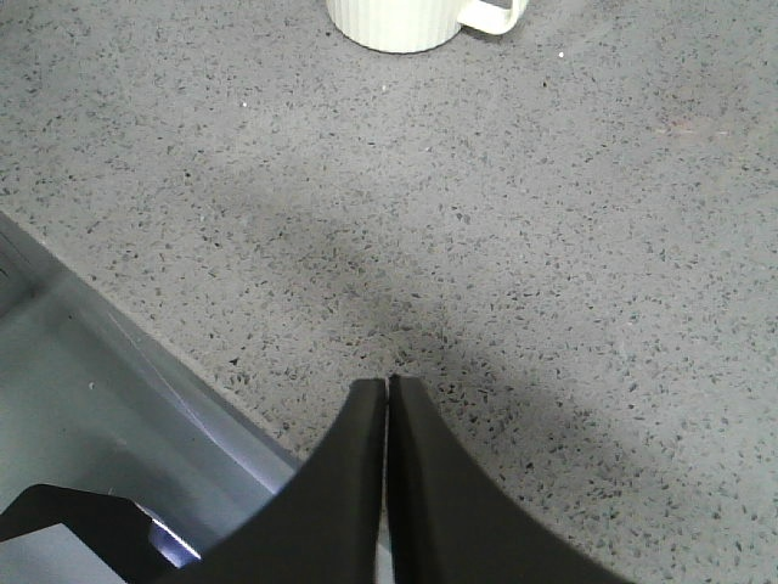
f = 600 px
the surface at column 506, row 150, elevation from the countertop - 0.000 m
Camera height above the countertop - 0.216 m
